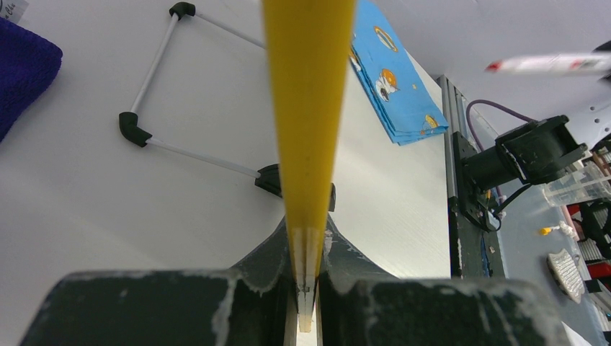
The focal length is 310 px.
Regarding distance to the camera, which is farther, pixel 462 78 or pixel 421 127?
pixel 462 78

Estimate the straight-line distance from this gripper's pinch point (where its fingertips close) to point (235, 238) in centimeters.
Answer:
9.3

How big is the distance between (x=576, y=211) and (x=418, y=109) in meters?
3.992

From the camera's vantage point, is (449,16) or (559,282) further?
(449,16)

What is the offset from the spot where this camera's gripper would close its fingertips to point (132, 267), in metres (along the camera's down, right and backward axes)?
(0.034, -0.098, -0.025)

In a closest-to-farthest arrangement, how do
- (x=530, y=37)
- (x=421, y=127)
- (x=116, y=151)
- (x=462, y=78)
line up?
(x=116, y=151)
(x=421, y=127)
(x=530, y=37)
(x=462, y=78)

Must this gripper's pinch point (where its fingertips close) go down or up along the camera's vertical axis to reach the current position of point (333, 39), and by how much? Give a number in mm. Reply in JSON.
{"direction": "up", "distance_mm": 36}

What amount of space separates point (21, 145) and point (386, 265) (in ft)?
0.963

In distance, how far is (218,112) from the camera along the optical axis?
261 mm

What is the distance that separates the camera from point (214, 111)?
0.259 metres

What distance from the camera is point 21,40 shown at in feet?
0.578

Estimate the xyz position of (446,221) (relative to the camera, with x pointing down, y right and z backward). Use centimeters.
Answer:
(6.6, 18.9, -43.0)

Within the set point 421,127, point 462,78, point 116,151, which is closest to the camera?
point 116,151

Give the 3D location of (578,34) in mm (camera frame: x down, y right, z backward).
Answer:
(-277, 532, -612)

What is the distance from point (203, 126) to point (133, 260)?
0.113 meters

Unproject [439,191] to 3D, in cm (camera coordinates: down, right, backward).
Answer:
(2.5, 18.9, -45.5)

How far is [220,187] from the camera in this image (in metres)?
0.232

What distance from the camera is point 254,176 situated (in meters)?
0.255

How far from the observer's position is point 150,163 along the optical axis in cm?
20.7

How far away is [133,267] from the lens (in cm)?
17.5

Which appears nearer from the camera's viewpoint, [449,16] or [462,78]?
[449,16]

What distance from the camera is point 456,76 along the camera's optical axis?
72.9cm

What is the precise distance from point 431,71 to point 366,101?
0.393 metres

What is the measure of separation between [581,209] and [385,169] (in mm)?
4122

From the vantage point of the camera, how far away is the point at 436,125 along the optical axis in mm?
520

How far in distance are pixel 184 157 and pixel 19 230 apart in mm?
98

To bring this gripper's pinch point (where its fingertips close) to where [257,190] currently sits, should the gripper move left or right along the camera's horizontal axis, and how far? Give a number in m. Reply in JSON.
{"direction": "left", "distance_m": 0.041}
